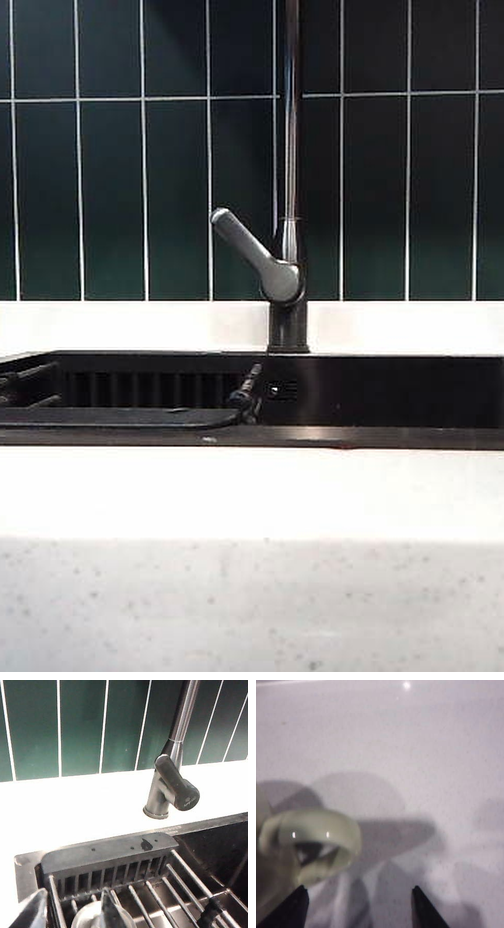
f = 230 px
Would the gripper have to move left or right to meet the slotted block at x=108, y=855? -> Right
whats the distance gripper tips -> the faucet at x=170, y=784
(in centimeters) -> 28.8 cm
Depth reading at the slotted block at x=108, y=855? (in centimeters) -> 33.7 cm
